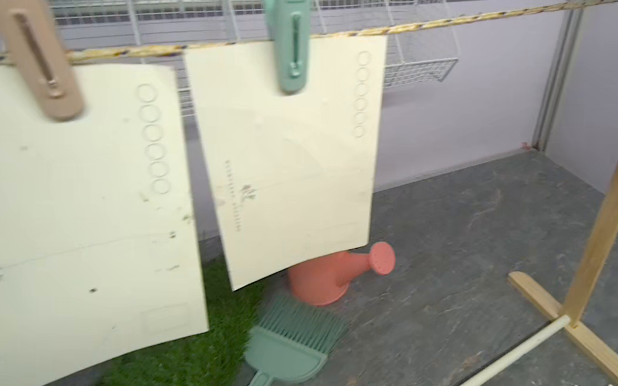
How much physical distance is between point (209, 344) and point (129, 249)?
0.354 metres

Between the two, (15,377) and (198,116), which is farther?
(15,377)

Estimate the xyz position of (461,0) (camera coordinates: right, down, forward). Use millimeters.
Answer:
(292, -346, 716)

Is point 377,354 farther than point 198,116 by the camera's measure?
Yes

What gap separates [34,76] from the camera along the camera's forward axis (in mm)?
170

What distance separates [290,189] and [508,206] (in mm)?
672

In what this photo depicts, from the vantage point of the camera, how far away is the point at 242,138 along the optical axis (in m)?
0.221

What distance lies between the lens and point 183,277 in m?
0.236

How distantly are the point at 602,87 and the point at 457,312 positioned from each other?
23.98 inches

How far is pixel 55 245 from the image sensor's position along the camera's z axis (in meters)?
0.216

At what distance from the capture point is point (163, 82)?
0.193m

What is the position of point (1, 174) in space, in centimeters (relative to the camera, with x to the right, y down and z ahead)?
(-11.9, -0.7, 19.4)

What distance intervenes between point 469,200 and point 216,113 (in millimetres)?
699

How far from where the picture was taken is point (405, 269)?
0.662 m

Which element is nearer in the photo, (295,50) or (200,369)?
(295,50)

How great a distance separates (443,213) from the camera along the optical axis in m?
0.771

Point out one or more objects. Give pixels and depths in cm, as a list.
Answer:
- hanging cards [32, 224]: 20.7 cm

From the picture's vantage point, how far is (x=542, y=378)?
0.481m
